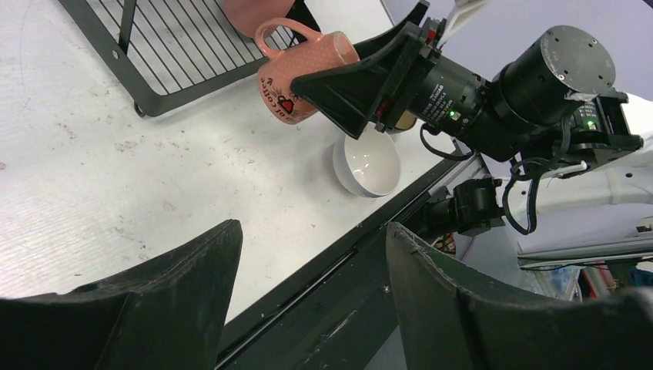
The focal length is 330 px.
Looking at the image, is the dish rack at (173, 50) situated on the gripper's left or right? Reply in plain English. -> Left, no doubt.
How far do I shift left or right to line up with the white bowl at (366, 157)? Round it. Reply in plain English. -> Roughly 0.07m right.
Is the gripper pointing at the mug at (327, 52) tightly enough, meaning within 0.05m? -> Yes
